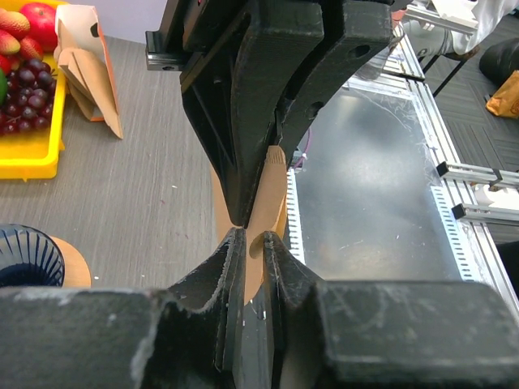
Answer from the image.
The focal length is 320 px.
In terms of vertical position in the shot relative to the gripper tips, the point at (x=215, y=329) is further down.
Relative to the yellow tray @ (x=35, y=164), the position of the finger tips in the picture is lower.
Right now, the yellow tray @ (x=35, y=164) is 42.5 centimetres from the gripper tips.
